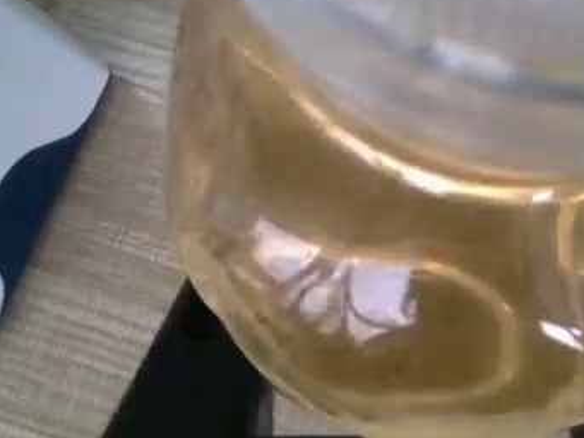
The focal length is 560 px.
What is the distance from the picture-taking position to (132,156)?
20.3 cm

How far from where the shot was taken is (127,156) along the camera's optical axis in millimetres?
204

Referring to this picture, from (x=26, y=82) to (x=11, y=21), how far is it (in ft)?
0.058

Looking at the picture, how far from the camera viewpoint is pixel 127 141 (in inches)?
8.04

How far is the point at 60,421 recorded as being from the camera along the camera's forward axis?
0.632ft

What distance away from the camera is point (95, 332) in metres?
0.196

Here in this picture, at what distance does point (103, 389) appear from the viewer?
19.3 centimetres

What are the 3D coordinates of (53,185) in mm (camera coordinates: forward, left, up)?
(187, 75, 11)

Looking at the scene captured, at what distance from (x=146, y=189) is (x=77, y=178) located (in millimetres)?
24

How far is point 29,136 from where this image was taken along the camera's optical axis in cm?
16.8

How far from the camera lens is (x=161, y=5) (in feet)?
0.692

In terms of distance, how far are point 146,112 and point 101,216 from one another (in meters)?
0.040

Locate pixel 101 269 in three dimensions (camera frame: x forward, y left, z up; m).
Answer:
(0.199, 0.064, -0.017)

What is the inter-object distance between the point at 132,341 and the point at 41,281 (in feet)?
0.124

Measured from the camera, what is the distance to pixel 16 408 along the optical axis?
0.195 m

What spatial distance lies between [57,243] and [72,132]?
1.61 inches

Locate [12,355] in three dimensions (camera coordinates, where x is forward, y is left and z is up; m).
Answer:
(0.198, 0.092, -0.045)
